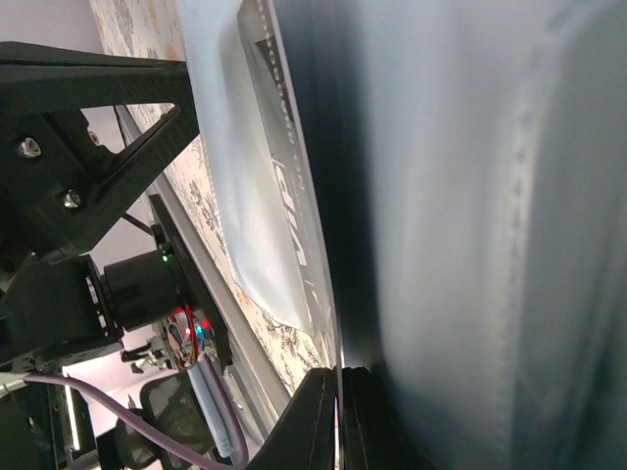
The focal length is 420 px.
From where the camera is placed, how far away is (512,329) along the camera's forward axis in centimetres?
6.2

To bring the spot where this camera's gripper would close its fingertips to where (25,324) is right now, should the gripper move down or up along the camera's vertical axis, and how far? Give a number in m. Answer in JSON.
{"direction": "down", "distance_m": 0.029}

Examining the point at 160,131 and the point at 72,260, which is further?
the point at 72,260

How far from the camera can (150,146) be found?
0.154m

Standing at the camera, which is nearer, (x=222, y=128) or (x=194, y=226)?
(x=222, y=128)

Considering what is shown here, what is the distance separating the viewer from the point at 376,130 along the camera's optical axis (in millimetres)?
76

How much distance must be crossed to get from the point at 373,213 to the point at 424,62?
0.033 m

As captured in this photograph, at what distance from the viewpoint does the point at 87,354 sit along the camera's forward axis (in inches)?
13.27

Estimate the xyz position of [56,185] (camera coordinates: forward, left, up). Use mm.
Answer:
(147, 87, 17)

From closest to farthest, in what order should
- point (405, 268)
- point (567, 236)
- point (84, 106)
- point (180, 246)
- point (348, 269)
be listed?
point (567, 236), point (405, 268), point (348, 269), point (84, 106), point (180, 246)

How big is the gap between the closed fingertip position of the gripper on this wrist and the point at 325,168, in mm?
51

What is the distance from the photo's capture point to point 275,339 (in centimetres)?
21.0

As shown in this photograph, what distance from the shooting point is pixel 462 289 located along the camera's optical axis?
69mm

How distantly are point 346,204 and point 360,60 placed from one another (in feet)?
0.108

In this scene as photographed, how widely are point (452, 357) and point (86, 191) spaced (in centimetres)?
14.0

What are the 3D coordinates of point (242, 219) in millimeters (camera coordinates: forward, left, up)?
(116, 19, 4)

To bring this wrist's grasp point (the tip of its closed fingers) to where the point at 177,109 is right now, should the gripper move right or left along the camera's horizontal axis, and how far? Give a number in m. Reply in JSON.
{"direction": "left", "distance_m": 0.055}

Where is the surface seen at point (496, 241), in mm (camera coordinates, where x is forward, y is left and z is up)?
(59, -26, -1)

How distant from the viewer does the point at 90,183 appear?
160 millimetres

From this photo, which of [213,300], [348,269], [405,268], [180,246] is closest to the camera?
[405,268]

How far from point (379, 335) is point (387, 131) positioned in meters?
0.050

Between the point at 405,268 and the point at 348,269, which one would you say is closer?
the point at 405,268

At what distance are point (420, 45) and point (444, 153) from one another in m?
0.016

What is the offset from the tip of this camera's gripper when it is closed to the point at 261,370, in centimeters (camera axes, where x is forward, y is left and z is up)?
(17.3, 4.0, -5.1)

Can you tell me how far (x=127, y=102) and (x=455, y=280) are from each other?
0.407 ft

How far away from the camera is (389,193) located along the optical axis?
0.260 feet

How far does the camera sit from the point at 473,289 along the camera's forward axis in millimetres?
67
